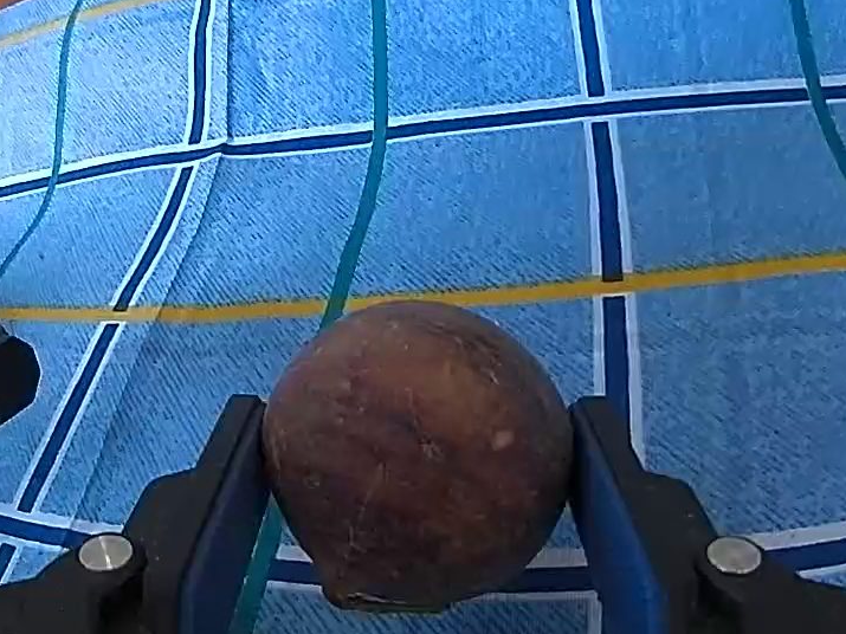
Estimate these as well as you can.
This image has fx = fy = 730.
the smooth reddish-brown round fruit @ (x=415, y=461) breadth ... 44 mm
